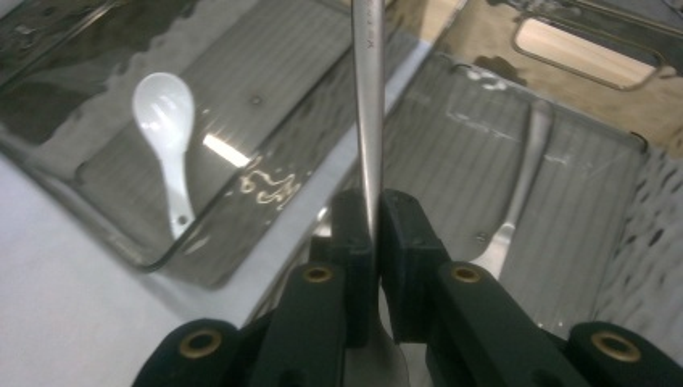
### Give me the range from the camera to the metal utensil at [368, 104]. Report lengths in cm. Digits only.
9.2

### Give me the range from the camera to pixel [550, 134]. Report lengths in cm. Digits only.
25.6

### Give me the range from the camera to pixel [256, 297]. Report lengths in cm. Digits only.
22.1

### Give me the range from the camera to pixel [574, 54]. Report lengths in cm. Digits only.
22.9

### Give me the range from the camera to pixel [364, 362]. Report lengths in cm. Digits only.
8.4

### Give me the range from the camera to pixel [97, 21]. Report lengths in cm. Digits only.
22.1

